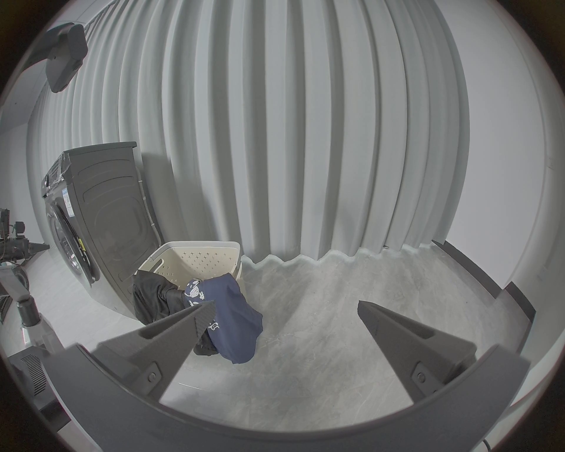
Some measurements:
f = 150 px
Would the spot at (316, 116) be farther from the viewpoint than the spot at (301, 186)? -> No
Please compute the straight-line distance between the spot at (407, 239) and the spot at (301, 186). Use a full sentence. -> Taking depth into account, the spot at (407, 239) and the spot at (301, 186) are 97.6 cm apart.
What's the depth of the spot at (407, 239) in this frame? Use a full sentence. -> The depth at the spot at (407, 239) is 102.6 cm.
which one is more distant the spot at (337, 102) or the spot at (358, 178)
Use a full sentence. -> Depth comparison of the spot at (337, 102) and the spot at (358, 178): the farther is the spot at (358, 178).
I want to know how far the spot at (271, 160) is from the camera. Use a full sentence. -> The estimated depth of the spot at (271, 160) from the camera is 76.9 cm.
i need the depth for the spot at (304, 161)
Use a full sentence. -> The distance between the camera and the spot at (304, 161) comes out to 78.9 cm.
